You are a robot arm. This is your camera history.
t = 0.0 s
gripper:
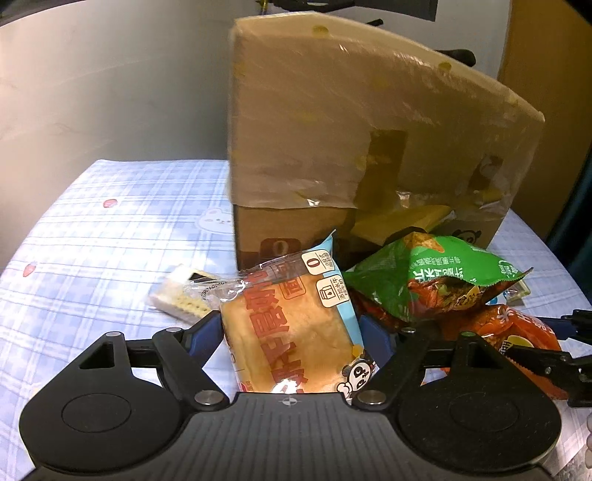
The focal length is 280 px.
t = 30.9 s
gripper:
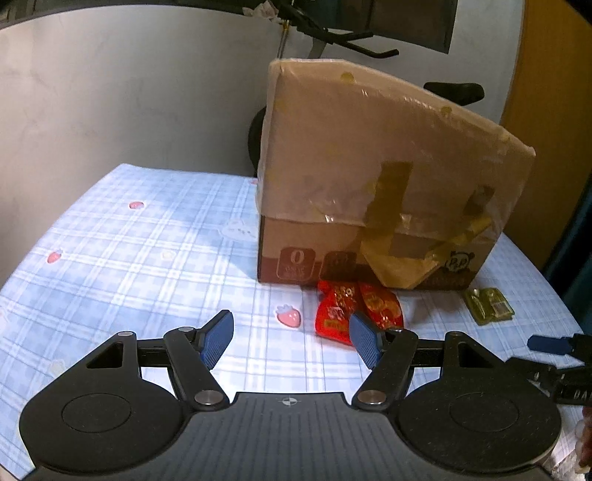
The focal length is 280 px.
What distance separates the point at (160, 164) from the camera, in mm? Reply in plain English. Its depth is about 1077 millimeters.
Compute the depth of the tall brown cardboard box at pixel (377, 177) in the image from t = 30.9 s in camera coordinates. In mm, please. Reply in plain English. About 222 millimeters.
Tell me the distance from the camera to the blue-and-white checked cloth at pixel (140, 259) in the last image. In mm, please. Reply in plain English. 293 millimeters or so.
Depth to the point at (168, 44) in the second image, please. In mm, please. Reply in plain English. About 798 millimeters from the camera.
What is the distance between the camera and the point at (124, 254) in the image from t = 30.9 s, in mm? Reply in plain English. 295 millimeters from the camera.
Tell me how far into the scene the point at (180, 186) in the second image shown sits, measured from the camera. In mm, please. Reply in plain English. The camera is 453 millimeters from the point at (180, 186) in the second image shown.
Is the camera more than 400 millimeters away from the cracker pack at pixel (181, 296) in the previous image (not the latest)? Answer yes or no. no
